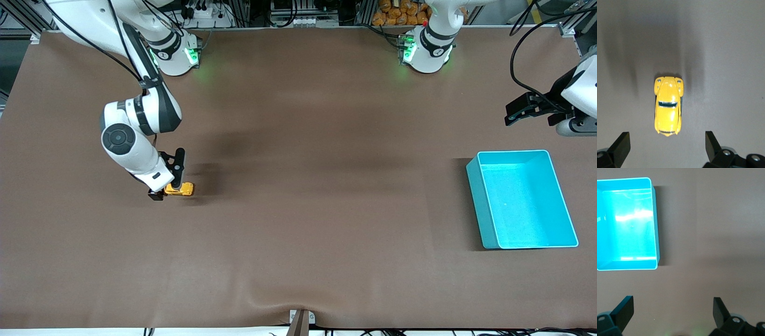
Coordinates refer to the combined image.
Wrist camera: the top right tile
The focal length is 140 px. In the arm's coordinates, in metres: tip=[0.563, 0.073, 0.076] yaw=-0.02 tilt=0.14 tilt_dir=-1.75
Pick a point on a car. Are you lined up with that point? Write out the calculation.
Car: pixel (668, 108)
Going straight down, the gripper lands at: (669, 118)
Gap right in the picture ≈ -0.001 m
Gap up in the picture ≈ 0.016 m
Picture right, in the arm's axes = (cos(yaw), sin(yaw)) = (cos(-0.02), sin(-0.02)) = (1.000, -0.020)
Picture up, in the arm's axes = (-sin(yaw), cos(yaw)) = (0.020, 1.000)
Move = gap right × picture right + gap up × picture up = -0.001 × (1.000, -0.020) + 0.016 × (0.020, 1.000) = (-0.001, 0.016) m
Target = tip + move = (0.563, 0.073) + (-0.001, 0.016) = (0.562, 0.089) m
Distance to move = √((-0.001)² + 0.016²) = 0.016 m
Lined up (within 0.02 m)? 0.016 < 0.02, so yes
